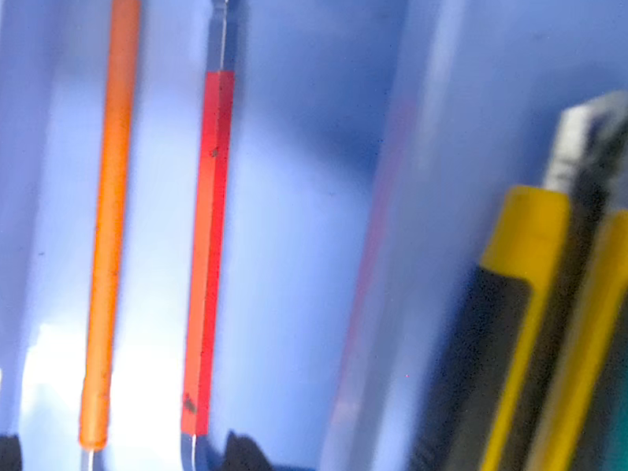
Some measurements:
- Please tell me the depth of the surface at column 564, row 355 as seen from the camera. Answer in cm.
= 14
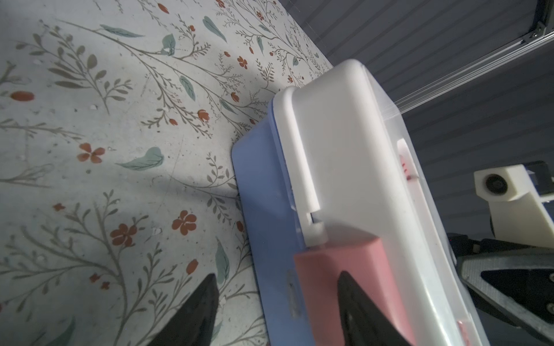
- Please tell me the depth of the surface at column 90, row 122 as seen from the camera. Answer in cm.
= 12
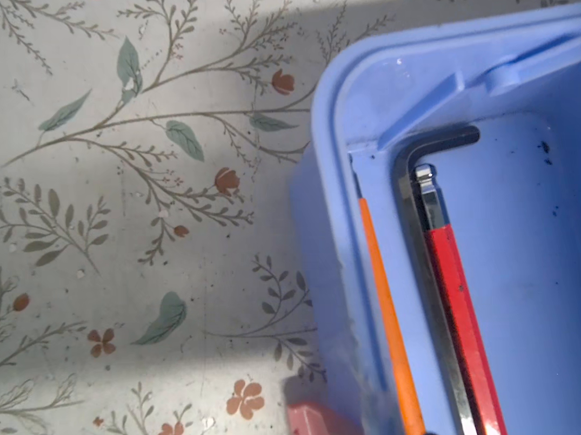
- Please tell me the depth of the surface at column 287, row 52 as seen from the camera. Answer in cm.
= 19
